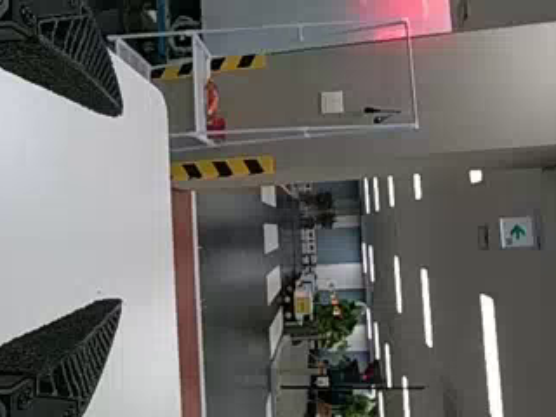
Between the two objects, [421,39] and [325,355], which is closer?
[421,39]

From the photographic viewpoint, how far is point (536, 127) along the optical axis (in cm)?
201.9

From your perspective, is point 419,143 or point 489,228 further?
point 489,228

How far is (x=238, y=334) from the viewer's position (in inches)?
176.39

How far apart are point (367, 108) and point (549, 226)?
5.753 feet

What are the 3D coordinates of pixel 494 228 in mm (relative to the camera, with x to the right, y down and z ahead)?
(2087, 192, 3660)

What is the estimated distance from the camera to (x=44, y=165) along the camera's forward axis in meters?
0.372

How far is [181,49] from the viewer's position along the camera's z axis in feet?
7.593

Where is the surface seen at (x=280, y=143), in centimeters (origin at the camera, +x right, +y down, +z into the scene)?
(1.4, -38.0, 219.5)

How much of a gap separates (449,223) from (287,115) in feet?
11.705

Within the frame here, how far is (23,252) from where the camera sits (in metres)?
0.341

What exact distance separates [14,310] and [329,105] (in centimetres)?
203.1

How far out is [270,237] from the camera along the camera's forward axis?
751.0 cm

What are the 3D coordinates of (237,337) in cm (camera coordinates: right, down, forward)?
(-48.0, 151.8, 440.4)

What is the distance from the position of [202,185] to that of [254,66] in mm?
927

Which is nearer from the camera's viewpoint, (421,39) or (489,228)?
(421,39)

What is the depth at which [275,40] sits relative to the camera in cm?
223.1

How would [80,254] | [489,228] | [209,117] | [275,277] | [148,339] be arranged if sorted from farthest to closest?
[275,277] > [489,228] > [209,117] > [148,339] > [80,254]

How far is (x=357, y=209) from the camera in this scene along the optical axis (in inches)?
484.12

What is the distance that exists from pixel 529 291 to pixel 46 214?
11.887 ft

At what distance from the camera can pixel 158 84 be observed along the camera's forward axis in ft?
7.586

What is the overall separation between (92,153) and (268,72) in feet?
6.384

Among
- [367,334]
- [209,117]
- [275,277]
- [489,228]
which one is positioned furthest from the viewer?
[367,334]
